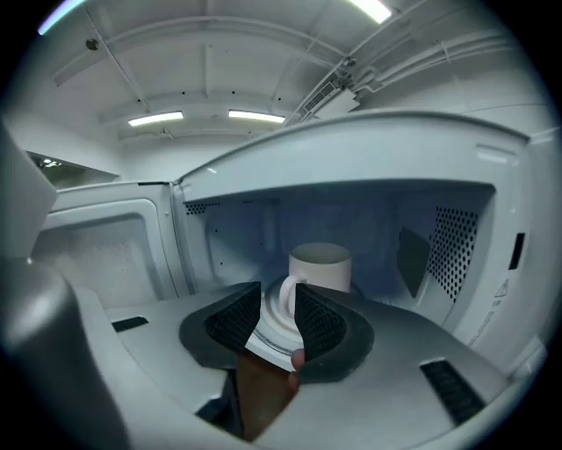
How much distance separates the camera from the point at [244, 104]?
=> roughly 2.3 m
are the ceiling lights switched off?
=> No, they're on.
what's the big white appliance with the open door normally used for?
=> It's used for heating up food and drinks.
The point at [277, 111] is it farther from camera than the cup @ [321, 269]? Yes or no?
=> yes
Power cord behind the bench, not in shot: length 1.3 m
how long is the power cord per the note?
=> 1.3 m
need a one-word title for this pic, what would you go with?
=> Microwave
